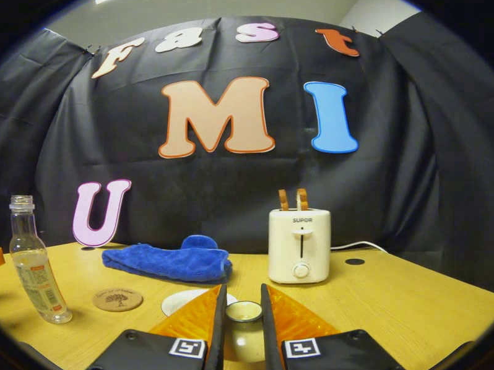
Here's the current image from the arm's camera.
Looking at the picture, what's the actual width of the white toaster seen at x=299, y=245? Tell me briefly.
My estimate is 124 millimeters.
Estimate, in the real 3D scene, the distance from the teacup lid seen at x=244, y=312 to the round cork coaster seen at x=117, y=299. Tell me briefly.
roughly 283 millimeters
